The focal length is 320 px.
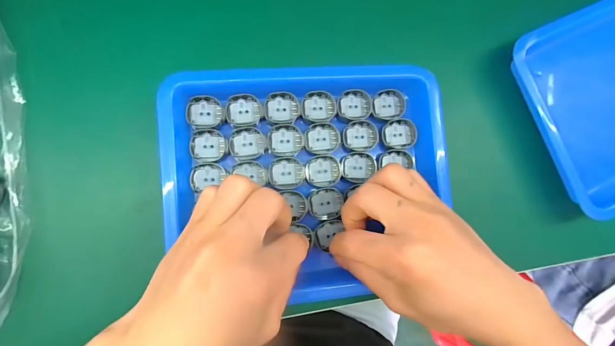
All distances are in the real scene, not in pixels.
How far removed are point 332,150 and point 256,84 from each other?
8.0 centimetres

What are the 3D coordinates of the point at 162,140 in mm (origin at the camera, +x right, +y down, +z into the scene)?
(-104, -23, 231)

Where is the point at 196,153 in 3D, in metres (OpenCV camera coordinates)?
(-0.086, -0.015, 0.247)

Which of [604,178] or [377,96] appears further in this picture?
[604,178]

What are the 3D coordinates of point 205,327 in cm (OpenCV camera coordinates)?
(-5.2, 7.8, 16.2)

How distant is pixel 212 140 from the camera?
0.250 m

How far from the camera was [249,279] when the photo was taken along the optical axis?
0.553 feet

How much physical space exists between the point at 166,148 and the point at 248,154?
0.194ft

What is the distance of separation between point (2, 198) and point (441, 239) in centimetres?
30.3

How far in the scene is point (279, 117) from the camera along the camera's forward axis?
0.843 feet

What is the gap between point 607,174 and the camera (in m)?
0.315

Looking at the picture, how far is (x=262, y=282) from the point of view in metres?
0.171

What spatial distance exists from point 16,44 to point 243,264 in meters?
0.236

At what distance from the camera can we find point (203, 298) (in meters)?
0.163

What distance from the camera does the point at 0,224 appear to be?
9.16 inches

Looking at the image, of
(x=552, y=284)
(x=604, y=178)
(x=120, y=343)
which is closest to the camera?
(x=120, y=343)

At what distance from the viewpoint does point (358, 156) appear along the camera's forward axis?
0.867 ft

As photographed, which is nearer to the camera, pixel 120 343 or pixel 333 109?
pixel 120 343

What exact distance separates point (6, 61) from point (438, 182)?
13.31 inches

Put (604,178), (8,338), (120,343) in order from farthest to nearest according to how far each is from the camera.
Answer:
(604,178) → (8,338) → (120,343)

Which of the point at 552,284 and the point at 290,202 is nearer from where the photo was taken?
the point at 290,202

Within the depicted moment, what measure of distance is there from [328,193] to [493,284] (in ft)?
0.413

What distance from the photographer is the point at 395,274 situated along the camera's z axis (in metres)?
0.189
